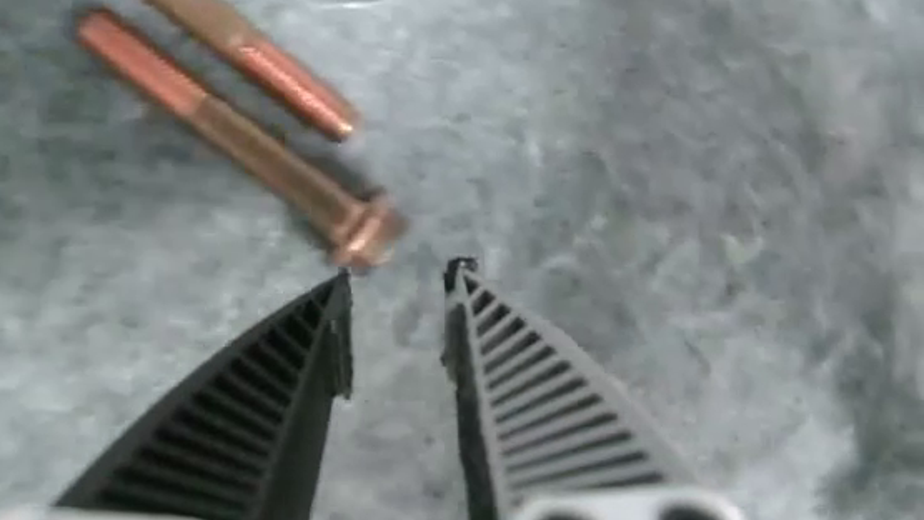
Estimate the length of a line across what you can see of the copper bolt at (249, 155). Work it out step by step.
Physical span: about 7.3 cm
Endpoints: (83, 44), (389, 249)
Span in the image = sqrt((389 - 83)^2 + (249 - 44)^2) = 368 px
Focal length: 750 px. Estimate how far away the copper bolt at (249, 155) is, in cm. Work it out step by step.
Distance = focal length * physical span / span in the image = 750 * 7.3 / 368 = 14.9 cm
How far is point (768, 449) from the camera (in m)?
0.18
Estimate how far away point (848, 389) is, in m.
0.19
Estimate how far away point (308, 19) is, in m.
0.16
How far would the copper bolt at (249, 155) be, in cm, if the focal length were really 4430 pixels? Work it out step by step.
Distance = focal length * physical span / span in the image = 4430 * 7.3 / 368 = 87.9 cm
